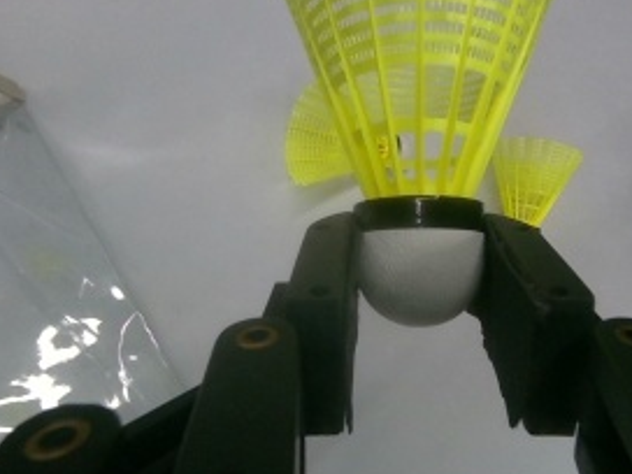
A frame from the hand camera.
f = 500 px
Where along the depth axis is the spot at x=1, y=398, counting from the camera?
26.2 centimetres
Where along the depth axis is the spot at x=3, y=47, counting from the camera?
31.2 centimetres
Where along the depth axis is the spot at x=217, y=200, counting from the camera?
31.5 centimetres
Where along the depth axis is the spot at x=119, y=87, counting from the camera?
32.1 centimetres
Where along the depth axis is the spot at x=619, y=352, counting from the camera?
6.3 centimetres
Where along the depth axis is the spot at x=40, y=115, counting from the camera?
30.6 centimetres
